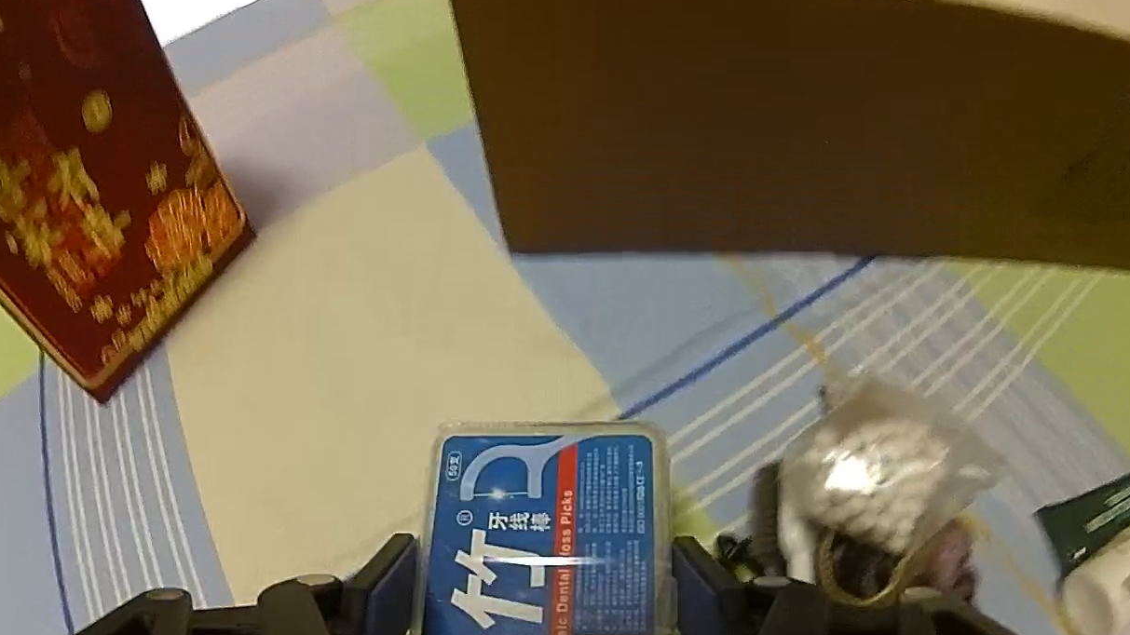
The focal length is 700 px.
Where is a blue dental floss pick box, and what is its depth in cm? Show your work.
Location: (539, 625)
Edges: (423, 580), (666, 582)
Span in pixels = √((666 - 423)² + (582 - 580)²) = 243 px
Actual span ≈ 5.0 cm
Depth = focal length · actual span / span in pixels = 700 · 5.0 / 243 = 14.4 cm
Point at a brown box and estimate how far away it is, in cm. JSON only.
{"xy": [720, 36], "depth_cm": 17.8}
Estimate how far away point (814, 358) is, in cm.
23.4
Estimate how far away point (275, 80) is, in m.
0.368
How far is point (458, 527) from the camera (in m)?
0.146
